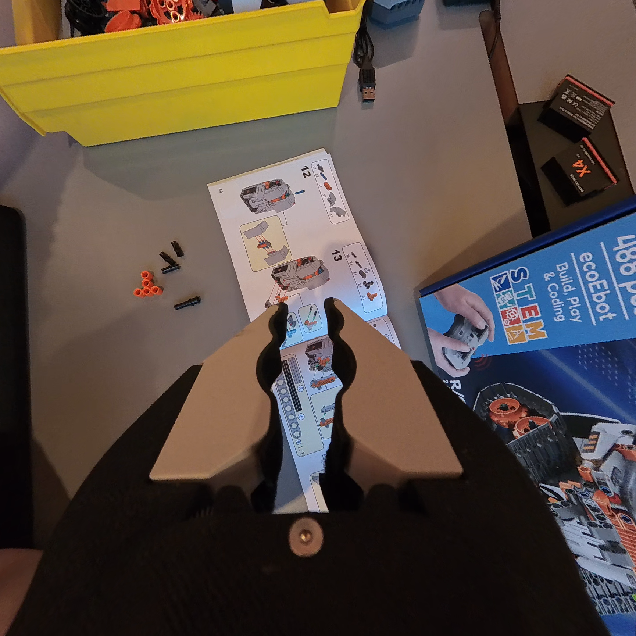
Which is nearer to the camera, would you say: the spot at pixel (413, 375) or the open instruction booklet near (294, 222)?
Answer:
The spot at pixel (413, 375) is nearer the lens.
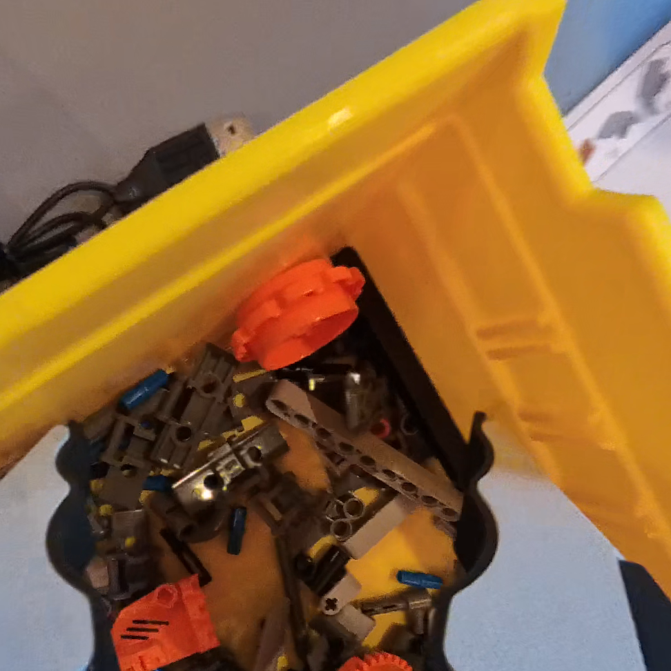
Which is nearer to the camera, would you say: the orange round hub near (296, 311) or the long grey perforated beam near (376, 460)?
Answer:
The orange round hub is nearer the lens.
